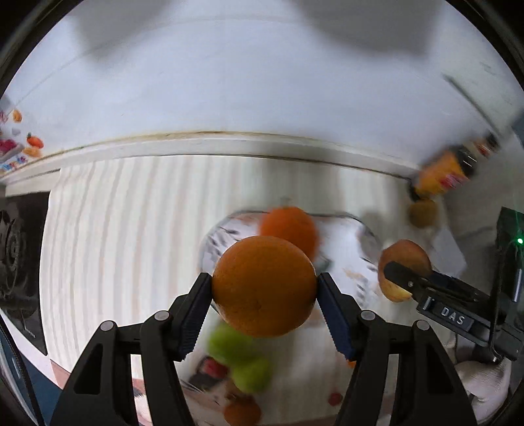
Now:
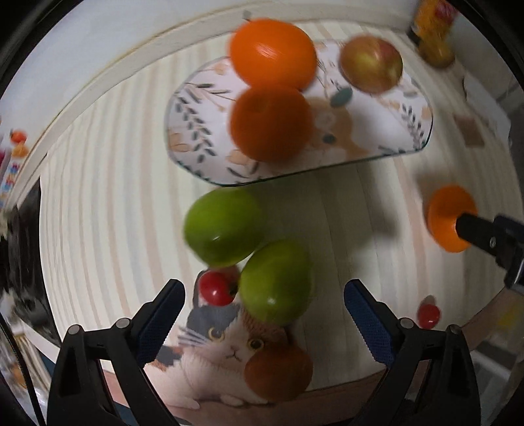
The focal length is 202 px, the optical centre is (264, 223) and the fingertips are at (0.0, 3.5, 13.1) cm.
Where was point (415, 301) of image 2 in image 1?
[327, 393]
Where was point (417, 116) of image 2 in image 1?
[369, 288]
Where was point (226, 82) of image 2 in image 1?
[249, 232]
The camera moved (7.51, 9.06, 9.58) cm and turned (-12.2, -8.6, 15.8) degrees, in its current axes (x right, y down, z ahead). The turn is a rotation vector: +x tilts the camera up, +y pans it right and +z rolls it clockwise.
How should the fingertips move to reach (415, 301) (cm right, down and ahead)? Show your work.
In image 1: (327, 393)
Lens distortion: too large to triangulate
Estimated depth: about 15.0 cm
Right of the camera: about 15.2 cm
Down from the camera: about 7.8 cm
From the fingertips = (right, down, depth) - fingertips = (15.2, 7.8, 15.0) - (0.0, 3.5, 13.1) = (15.2, 4.3, 1.9) cm
Between the fingers? no
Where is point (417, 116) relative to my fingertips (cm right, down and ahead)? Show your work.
In image 1: (369, 288)
Lens distortion: too large to triangulate
Estimated depth: about 14.3 cm
Right of the camera: about 16.0 cm
Down from the camera: about -11.2 cm
From the fingertips = (right, down, depth) - fingertips = (16.0, -11.2, 14.3) - (0.0, 3.5, 13.1) = (16.0, -14.7, 1.2) cm
Between the fingers? no
